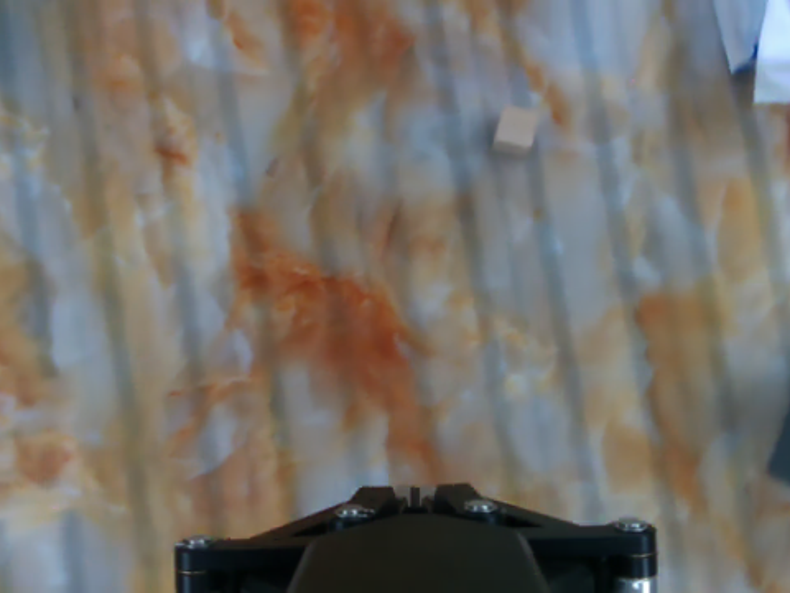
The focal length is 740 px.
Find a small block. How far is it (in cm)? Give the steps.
Location: (515, 132)
Edges: (511, 154), (520, 107)
Size in pixels = √((520 − 511)² + (154 − 107)²) = 48 px
Actual size ≈ 2.5 cm
Distance from the camera = focal length × actual size / size in pixels = 740 × 2.5 / 48 = 38.5 cm
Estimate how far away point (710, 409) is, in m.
0.404
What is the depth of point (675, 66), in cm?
41.2
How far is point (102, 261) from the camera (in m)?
0.413
